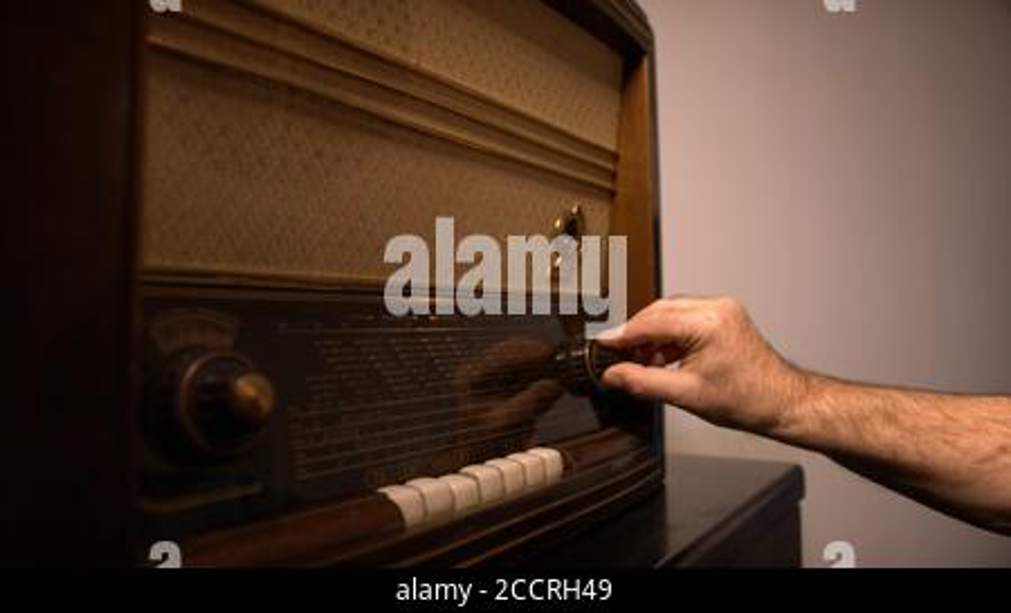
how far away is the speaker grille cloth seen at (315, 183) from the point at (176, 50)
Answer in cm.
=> 10
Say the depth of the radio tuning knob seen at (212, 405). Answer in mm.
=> 381
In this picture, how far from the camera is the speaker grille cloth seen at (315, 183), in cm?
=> 46
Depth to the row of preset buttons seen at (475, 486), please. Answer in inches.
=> 20
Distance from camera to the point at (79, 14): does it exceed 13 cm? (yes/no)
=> Yes.
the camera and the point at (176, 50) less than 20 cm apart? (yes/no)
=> No.
